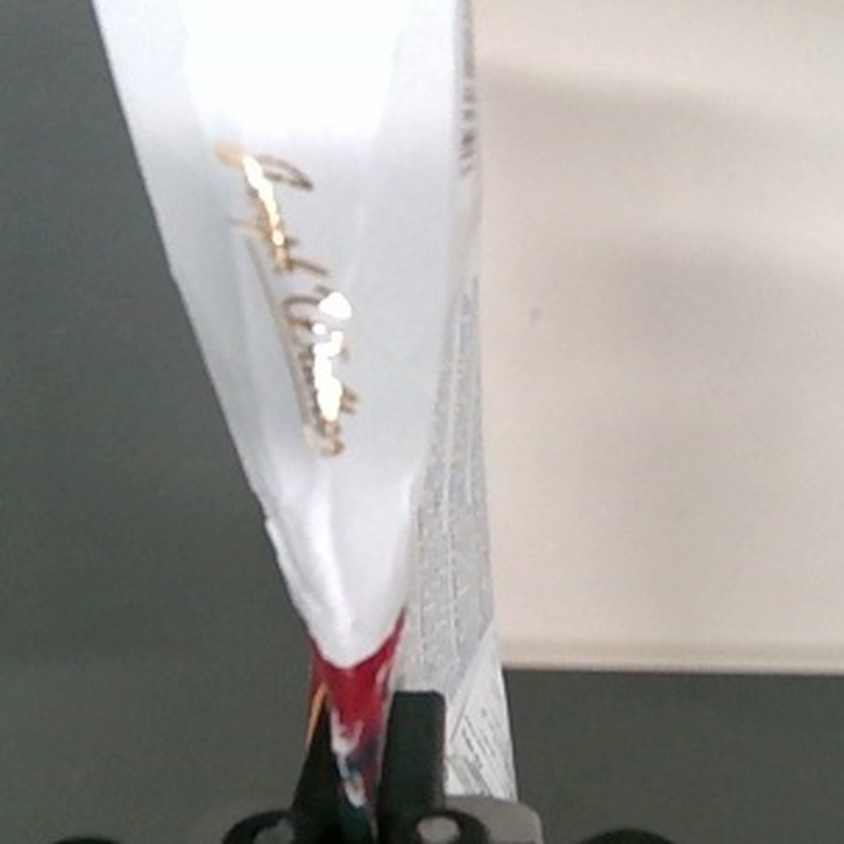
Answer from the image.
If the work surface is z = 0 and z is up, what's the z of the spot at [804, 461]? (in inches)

0.0

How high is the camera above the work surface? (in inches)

14.7

